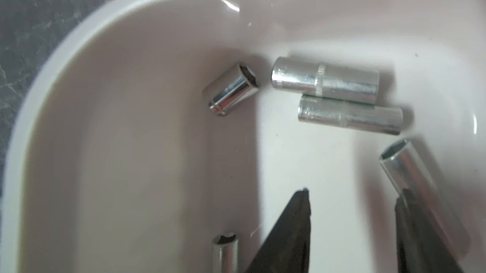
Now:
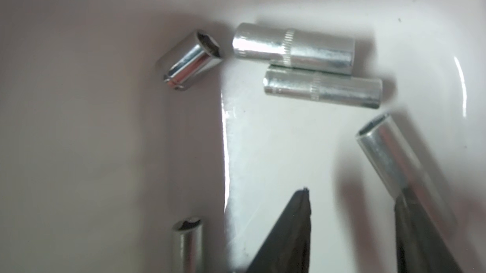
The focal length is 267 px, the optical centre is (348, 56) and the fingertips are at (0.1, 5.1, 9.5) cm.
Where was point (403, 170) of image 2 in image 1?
[422, 191]
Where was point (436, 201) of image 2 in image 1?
[451, 219]
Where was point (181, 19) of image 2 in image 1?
[223, 52]
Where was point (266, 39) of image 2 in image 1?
[302, 72]
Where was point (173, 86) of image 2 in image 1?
[216, 112]
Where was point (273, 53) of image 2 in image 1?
[307, 85]
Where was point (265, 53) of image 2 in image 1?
[300, 84]
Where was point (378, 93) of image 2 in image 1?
[399, 121]
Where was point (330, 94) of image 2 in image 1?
[356, 121]
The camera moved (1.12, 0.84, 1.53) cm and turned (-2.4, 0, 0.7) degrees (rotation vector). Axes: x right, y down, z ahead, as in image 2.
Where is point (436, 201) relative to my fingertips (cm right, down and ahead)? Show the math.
Same point in image 1: (451, 219)
Lens distortion: small
Corrected for the turn = (451, 219) rotated by (2.4, 0, -0.7) degrees = (450, 203)
Disparity in x = 450 - 436 = 14 px
Pixels from centre = 450 - 348 = 102 px
Depth = (focal length * move right - pixels from centre * move ahead) / disparity = (267 * 1.12 - 102 * 1.53) / 14 = (299.04 - 156.06) / 14 = 142.98 / 14 = 10.2 cm
Right of the camera ≈ 3.3 cm
Down from the camera ≈ 5.2 cm
From the fingertips = (right, down, depth) - fingertips = (3.3, 5.2, 10.2) - (0.1, 5.1, 9.5) = (3.2, 0.1, 0.7) cm
Is that point where the fingertips would close? maybe
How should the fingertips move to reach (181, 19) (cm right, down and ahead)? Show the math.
Same point in image 1: (223, 52)
Lens distortion: small
Corrected for the turn = (223, 52) rotated by (2.4, 0, -0.7) degrees = (223, 42)
Disparity in x = 223 - 181 = 42 px
Pixels from centre = 223 - 348 = -125 px
Depth = (focal length * move right - pixels from centre * move ahead) / disparity = (267 * 1.12 - (-125) * 1.53) / 42 = (299.04 - (-191.25)) / 42 = 490.29 / 42 = 11.7 cm
Right of the camera = (x - centre x) * depth / focal length = (181 - 348) * 11.7 / 267 = -7.3 cm
Down from the camera = (y - centre y) * depth / focal length = (19 - 56) * 11.7 / 267 = -1.6 cm
From the fingertips = (right, down, depth) - fingertips = (-7.3, -1.6, 11.7) - (0.1, 5.1, 9.5) = (-7.4, -6.7, 2.2) cm
Is that point where the fingertips would close? no
